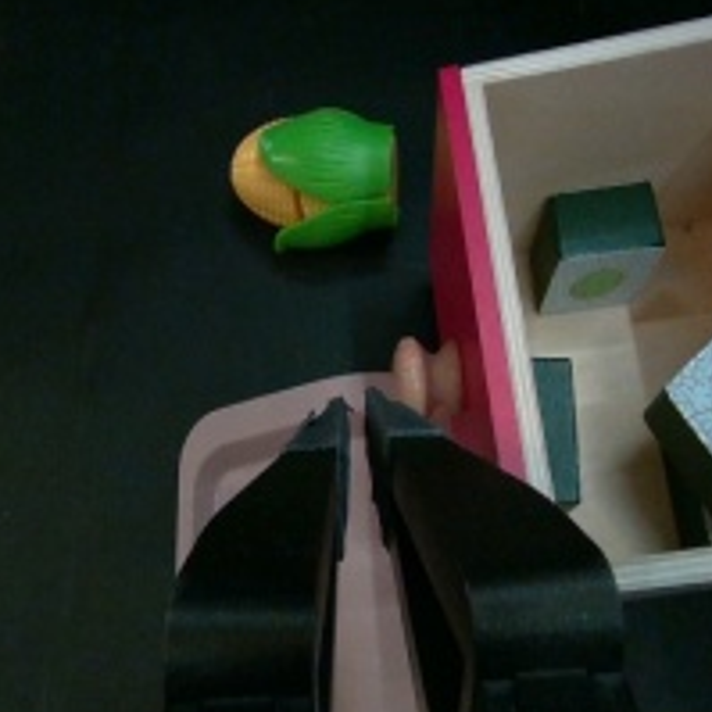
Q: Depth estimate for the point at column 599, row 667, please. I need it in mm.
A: I'd estimate 73 mm.
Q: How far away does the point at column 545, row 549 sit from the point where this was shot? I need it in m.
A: Around 0.078 m.
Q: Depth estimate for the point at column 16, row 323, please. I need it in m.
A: Roughly 0.266 m.
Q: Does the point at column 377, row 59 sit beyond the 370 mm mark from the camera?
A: Nope.
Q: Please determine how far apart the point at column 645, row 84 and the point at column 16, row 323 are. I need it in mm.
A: approx 274 mm
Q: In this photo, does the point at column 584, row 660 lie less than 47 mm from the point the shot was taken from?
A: Nope.
